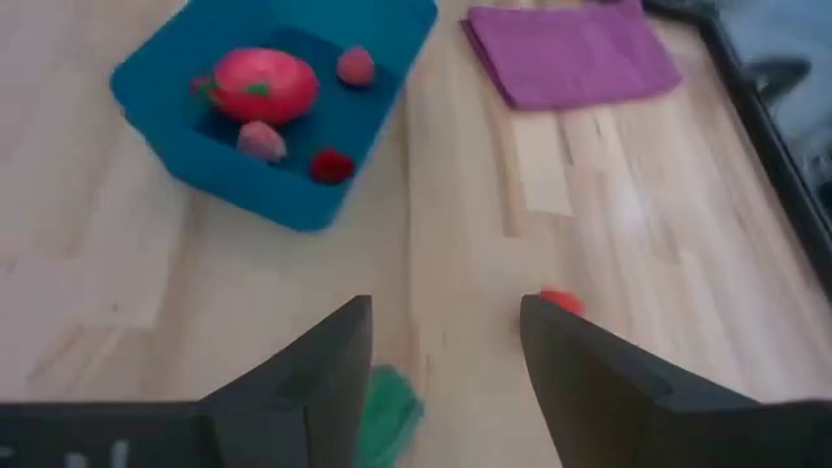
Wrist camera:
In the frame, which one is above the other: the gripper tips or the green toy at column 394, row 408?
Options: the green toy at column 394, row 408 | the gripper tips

the gripper tips

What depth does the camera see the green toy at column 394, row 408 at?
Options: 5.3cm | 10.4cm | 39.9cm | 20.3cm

20.3cm

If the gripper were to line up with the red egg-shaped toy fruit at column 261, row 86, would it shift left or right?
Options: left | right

left

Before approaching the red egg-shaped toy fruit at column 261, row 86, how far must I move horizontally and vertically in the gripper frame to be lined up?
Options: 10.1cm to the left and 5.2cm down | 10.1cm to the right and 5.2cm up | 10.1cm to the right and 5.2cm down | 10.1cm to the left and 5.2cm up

10.1cm to the left and 5.2cm up

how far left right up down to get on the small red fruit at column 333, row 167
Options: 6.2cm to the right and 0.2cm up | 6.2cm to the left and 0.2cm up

6.2cm to the left and 0.2cm up

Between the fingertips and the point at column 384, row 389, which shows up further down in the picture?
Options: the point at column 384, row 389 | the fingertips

the point at column 384, row 389

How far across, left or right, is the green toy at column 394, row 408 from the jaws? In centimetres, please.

1.9cm to the left

